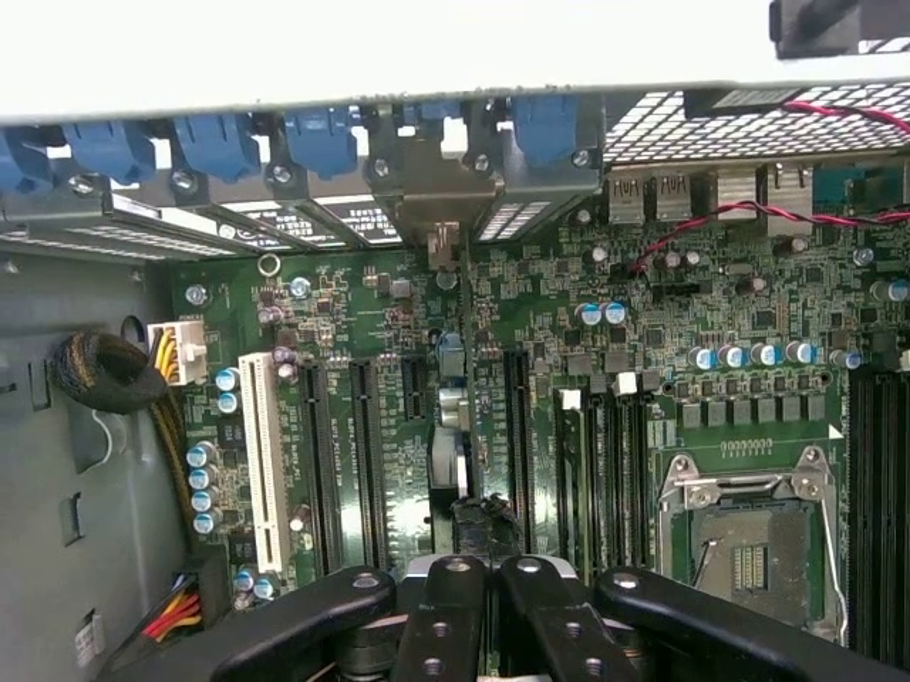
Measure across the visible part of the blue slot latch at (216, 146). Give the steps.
Real size ≈ 1.3 cm
Opposite edges: (185, 157), (252, 134)
Size in pixels = √((252 − 185)² + (157 − 134)²) = 71 px
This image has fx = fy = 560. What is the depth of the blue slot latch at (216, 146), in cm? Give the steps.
Distance = focal length × real size ÷ size in pixels = 560 × 1.3 ÷ 71 = 10.3 cm
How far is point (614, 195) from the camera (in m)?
0.207
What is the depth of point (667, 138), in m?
0.159
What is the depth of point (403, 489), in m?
0.230
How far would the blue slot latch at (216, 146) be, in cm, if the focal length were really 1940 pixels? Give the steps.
Distance = focal length × real size ÷ size in pixels = 1940 × 1.3 ÷ 71 = 35.5 cm
